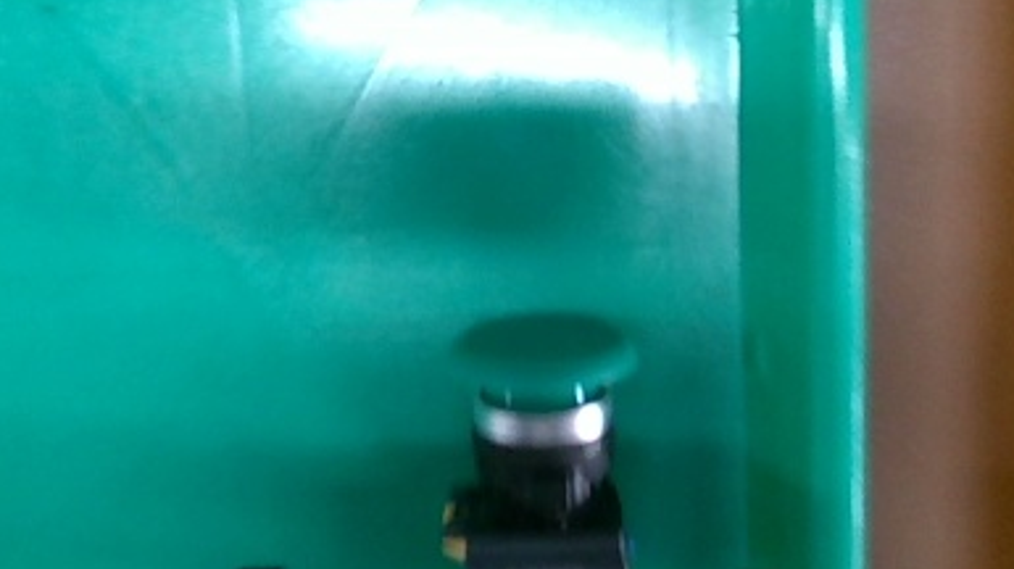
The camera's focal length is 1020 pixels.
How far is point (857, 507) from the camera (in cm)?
21.1
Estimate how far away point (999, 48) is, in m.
0.221
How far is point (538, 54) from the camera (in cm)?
21.7
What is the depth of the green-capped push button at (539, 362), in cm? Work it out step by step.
Real size ~ 3.9 cm
Edge pixels: (459, 362), (636, 362)
Size in pixels = 636 - 459 = 177 px
Distance = focal length * real size / size in pixels = 1020 * 3.9 / 177 = 22.5 cm
